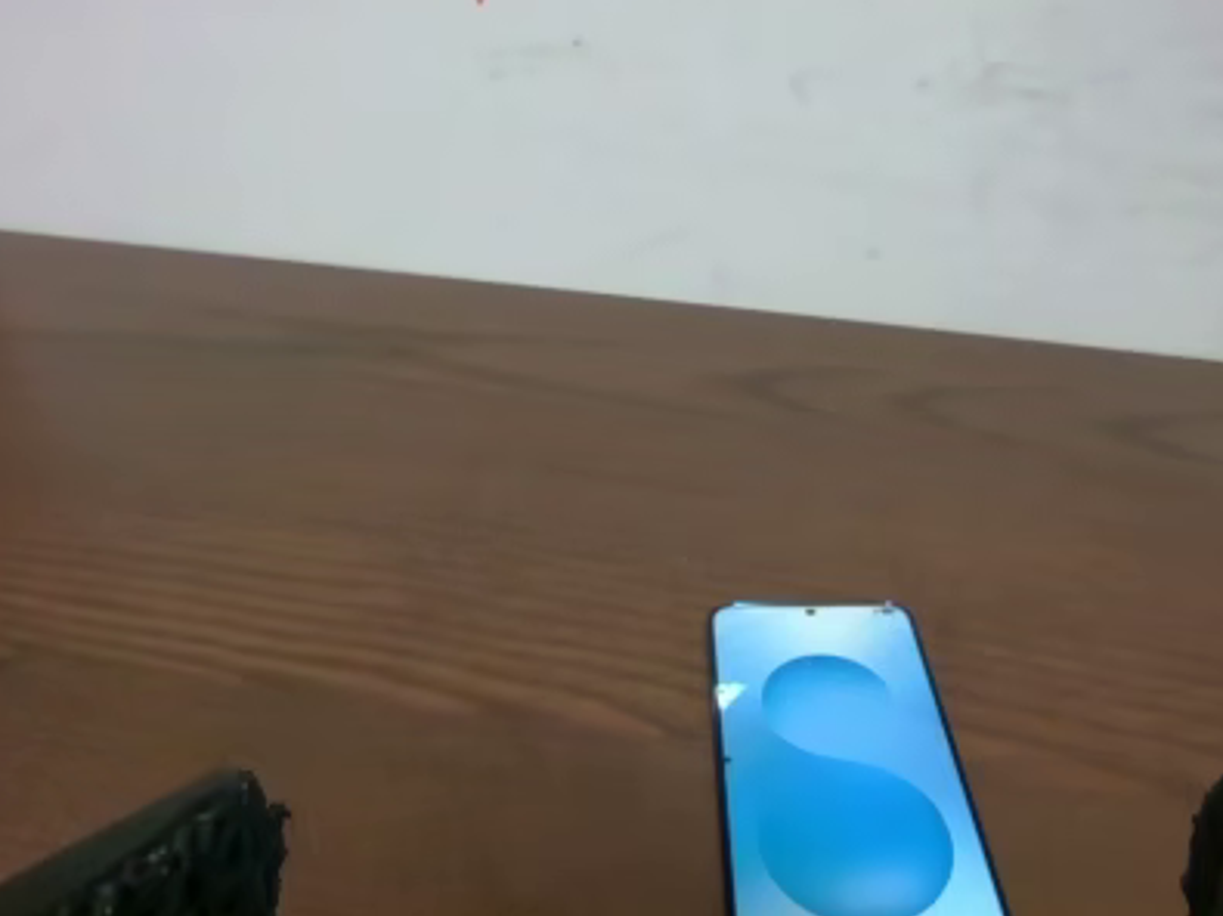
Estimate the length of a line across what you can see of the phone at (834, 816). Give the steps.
Physical size ≈ 7.4 cm
Opposite edges: (724, 824), (971, 807)
Apparent size = √((971 - 724)² + (824 - 807)²) = 248 px
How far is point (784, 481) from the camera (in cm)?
46.2
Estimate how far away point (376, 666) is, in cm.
34.3
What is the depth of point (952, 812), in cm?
29.7
